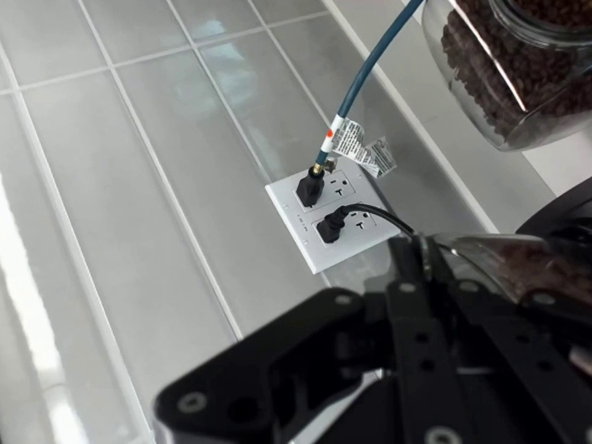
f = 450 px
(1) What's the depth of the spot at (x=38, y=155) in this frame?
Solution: The image puts the spot at (x=38, y=155) at a depth of 50.0 cm.
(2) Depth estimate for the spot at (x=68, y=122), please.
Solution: The distance between the lens and the spot at (x=68, y=122) is 52.1 cm.
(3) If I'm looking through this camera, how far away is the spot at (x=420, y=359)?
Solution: Seen from the camera, the spot at (x=420, y=359) lies at a depth of 8.9 cm.
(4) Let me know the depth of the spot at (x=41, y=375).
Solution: From the lens, the spot at (x=41, y=375) is about 41.0 cm away.
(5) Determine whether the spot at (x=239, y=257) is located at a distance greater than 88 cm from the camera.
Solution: no
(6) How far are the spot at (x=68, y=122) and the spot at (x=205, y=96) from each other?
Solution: Between the spot at (x=68, y=122) and the spot at (x=205, y=96), the distance is 15.3 cm.
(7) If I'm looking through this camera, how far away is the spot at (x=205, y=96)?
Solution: The image puts the spot at (x=205, y=96) at a depth of 55.9 cm.
